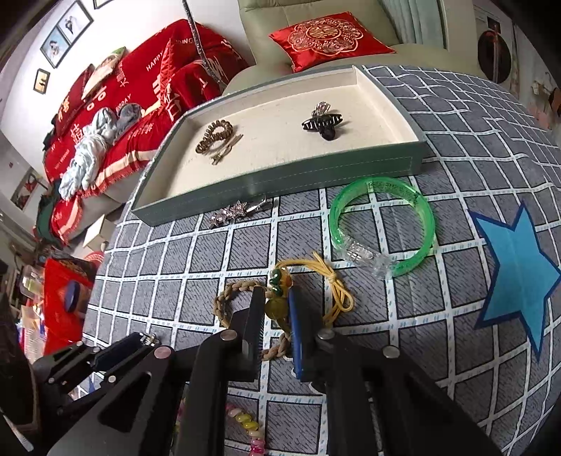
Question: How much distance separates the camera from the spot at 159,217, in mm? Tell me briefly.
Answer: About 210 millimeters.

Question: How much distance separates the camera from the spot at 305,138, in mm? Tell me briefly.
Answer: About 203 millimeters.

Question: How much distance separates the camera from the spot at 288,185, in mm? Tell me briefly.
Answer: About 167 millimeters.

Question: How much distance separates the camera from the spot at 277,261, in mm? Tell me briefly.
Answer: About 151 millimeters.

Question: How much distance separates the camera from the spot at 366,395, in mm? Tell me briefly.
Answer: About 47 millimeters.

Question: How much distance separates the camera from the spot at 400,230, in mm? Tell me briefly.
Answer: About 130 millimeters.

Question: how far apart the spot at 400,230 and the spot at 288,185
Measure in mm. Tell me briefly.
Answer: It's about 92 millimeters.

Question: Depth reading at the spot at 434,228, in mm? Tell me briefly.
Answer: 111 millimeters.

